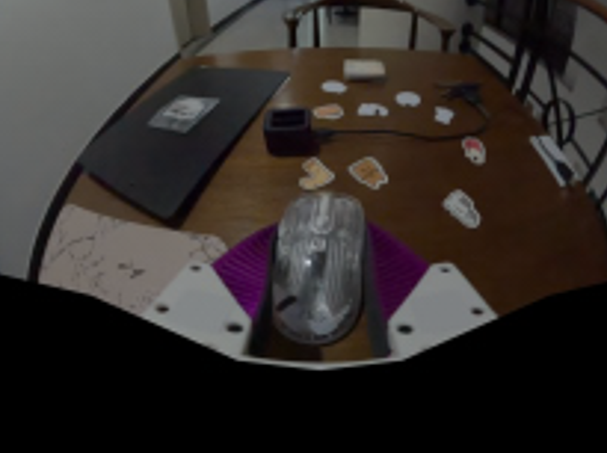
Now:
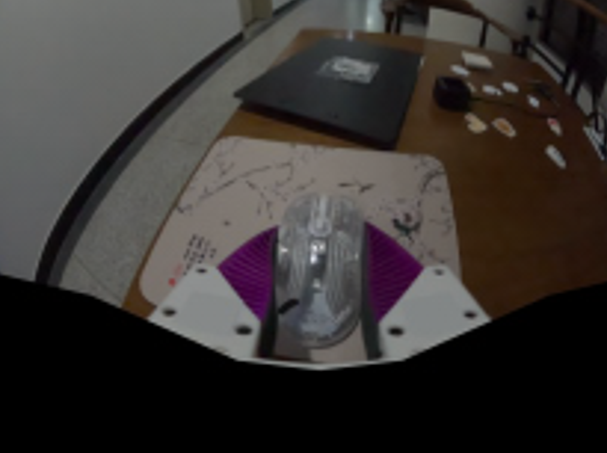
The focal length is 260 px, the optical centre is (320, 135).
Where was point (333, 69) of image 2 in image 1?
[164, 116]
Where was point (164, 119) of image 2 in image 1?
hidden
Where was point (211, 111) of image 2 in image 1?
hidden
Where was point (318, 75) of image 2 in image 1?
[148, 127]
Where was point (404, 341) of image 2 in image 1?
on the gripper
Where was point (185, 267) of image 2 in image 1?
hidden
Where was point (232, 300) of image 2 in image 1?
on the gripper
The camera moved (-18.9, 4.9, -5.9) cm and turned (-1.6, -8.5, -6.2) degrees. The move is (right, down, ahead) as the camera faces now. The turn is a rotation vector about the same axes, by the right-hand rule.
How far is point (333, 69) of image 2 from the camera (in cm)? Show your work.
Same point in image 1: (164, 116)
Lens distortion: too large to triangulate
Depth ≈ 40.9 cm
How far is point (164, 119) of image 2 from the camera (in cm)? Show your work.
Same point in image 1: hidden, so can't triangulate
Depth ≈ 167.1 cm
